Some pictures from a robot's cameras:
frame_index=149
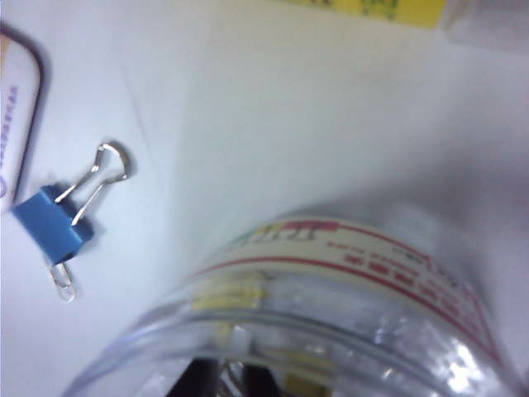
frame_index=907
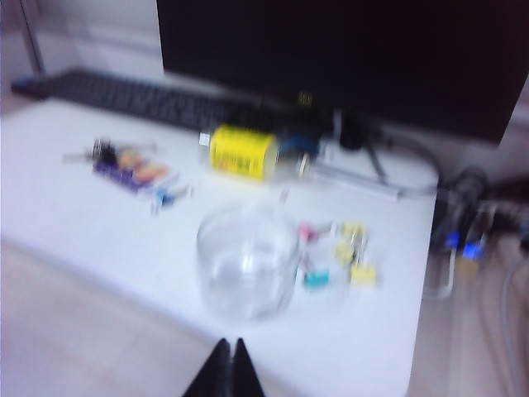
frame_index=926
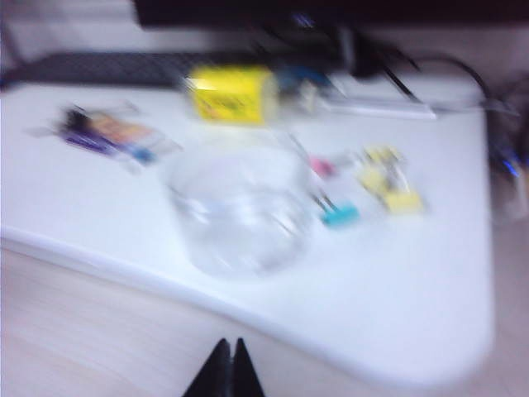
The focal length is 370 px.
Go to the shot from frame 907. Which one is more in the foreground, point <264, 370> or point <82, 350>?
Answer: Point <264, 370> is closer to the camera.
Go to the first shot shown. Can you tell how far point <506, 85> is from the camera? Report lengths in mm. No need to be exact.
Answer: It's about 92 millimetres away.
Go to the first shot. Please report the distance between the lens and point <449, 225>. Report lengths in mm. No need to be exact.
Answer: It's 104 millimetres away.
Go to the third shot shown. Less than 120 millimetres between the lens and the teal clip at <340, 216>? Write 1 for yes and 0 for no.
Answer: 0
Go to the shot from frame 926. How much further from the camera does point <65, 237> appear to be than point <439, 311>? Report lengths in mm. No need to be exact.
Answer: That's about 89 millimetres.
